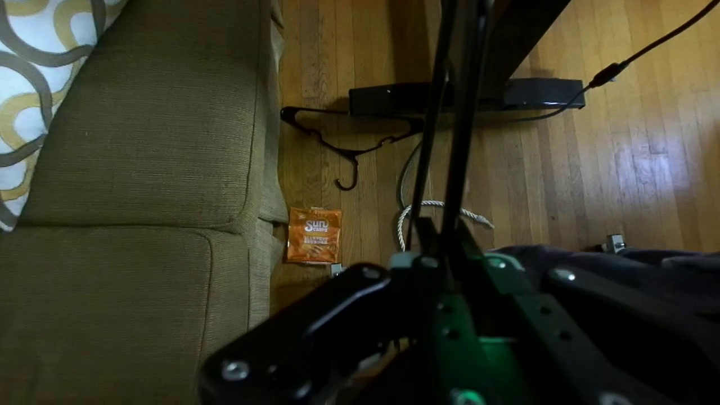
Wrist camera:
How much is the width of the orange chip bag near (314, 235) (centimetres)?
About 14.8 centimetres.
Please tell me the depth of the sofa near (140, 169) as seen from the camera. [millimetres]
It's roughly 685 millimetres from the lens.
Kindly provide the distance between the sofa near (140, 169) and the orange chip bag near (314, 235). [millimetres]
Just about 548 millimetres.
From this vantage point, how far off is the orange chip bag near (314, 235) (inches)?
Its depth is about 45.6 inches.
